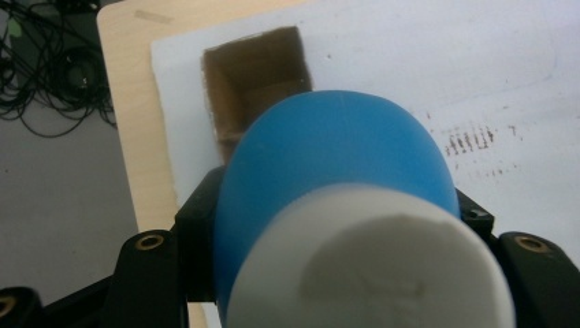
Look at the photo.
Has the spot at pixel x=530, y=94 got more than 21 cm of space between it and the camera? yes
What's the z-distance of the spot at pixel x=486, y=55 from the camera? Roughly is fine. It's about 44 cm away.
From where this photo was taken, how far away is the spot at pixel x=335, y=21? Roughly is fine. 46 cm.
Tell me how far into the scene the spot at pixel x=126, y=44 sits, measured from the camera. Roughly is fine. The spot at pixel x=126, y=44 sits about 50 cm away.
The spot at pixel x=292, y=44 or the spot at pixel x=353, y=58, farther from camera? The spot at pixel x=353, y=58.
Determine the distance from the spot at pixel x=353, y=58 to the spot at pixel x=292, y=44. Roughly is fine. About 17 cm.
